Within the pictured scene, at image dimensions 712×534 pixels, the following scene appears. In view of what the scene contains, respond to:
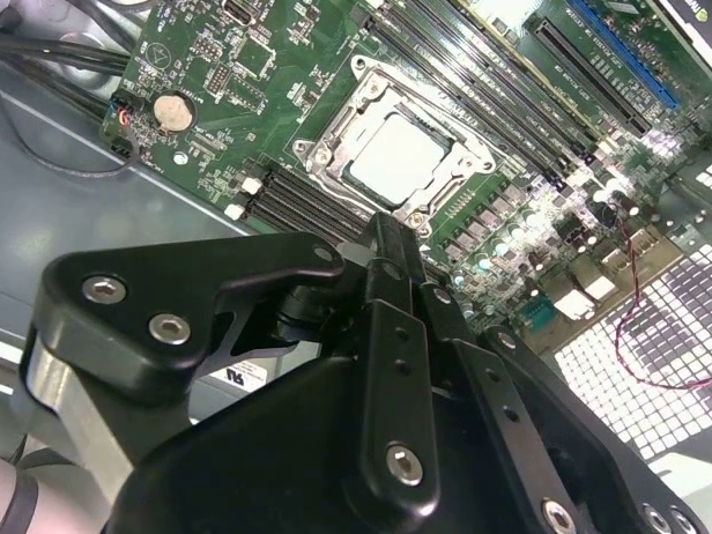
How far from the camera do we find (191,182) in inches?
10.89

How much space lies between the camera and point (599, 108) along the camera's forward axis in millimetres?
253

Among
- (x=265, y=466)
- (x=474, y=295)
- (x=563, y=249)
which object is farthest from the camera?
(x=474, y=295)

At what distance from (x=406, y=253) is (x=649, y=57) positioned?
0.164 metres

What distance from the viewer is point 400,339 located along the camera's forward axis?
91 millimetres

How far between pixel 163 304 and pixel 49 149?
0.212 metres

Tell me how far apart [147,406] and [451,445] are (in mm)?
50

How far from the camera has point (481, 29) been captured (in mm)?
228

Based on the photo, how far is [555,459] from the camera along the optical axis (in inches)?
3.79

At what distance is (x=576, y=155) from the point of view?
26.1 centimetres

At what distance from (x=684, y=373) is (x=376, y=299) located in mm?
222

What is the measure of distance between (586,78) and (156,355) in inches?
9.88

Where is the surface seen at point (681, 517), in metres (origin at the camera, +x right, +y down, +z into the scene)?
(0.057, 0.044, 0.080)

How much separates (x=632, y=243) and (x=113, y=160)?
0.318 m

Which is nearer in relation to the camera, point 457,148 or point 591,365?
point 457,148

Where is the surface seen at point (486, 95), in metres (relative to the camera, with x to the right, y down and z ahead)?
(0.071, -0.093, 0.246)

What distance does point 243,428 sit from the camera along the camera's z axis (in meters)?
0.066

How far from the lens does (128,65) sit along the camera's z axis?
9.35 inches

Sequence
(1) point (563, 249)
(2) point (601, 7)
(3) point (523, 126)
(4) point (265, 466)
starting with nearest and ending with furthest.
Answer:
(4) point (265, 466)
(2) point (601, 7)
(3) point (523, 126)
(1) point (563, 249)

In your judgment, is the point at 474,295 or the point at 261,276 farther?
the point at 474,295

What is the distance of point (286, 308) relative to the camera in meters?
0.107

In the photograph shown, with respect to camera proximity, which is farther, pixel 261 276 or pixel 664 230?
pixel 664 230

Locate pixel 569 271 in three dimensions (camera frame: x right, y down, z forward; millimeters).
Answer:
(145, 3, 309)
